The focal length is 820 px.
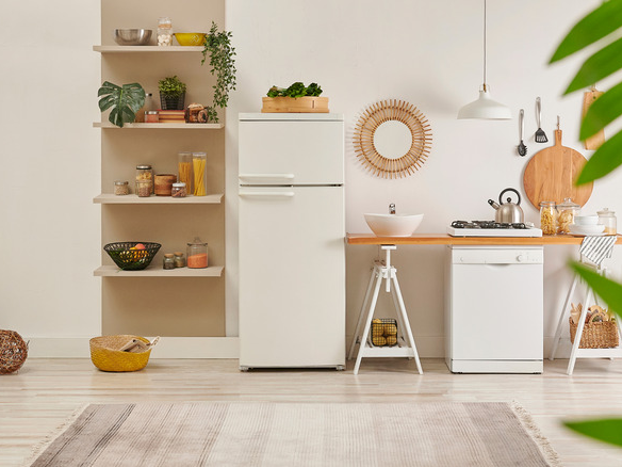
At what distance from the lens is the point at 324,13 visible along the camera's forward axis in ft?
16.8

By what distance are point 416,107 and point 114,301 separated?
2.29m

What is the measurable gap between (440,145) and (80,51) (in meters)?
2.34

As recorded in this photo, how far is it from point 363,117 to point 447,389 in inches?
69.0

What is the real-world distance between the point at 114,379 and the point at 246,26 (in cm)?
227

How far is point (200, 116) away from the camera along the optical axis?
500 centimetres

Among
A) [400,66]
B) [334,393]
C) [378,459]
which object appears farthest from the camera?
[400,66]

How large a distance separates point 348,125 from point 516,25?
1.21 m

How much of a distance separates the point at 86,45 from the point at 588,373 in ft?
11.9

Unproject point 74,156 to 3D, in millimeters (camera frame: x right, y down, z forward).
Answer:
(-1504, -490, 5225)

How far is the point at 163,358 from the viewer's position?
5250mm

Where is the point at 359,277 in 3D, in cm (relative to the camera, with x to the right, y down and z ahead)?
(31, 28, 522)

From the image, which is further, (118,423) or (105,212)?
(105,212)

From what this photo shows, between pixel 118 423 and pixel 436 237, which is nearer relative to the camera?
pixel 118 423

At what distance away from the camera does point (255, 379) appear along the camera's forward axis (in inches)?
185

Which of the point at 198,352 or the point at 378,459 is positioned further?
the point at 198,352

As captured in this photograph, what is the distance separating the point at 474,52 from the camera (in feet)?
16.8

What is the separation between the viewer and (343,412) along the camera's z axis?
401 cm

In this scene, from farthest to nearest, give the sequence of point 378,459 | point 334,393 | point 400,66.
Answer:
point 400,66 > point 334,393 > point 378,459

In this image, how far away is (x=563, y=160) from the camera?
5159 mm

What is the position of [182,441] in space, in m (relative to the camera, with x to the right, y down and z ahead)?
(-0.56, 0.91, 3.58)

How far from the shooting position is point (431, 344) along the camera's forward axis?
5226 mm

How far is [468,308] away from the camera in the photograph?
186 inches
